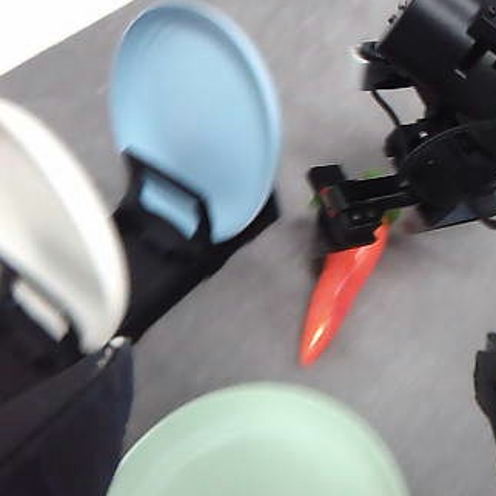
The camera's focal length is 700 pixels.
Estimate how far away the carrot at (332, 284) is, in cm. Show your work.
Actual span ≈ 3.2 cm
Opposite edges: (320, 277), (354, 297)
Span in the image = √((354 − 320)² + (297 − 277)²) = 39 px
Depth = focal length × actual span / span in the image = 700 × 3.2 / 39 = 57.4 cm
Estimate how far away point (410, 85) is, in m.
0.459
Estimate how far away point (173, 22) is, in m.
0.585
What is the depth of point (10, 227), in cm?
55.8
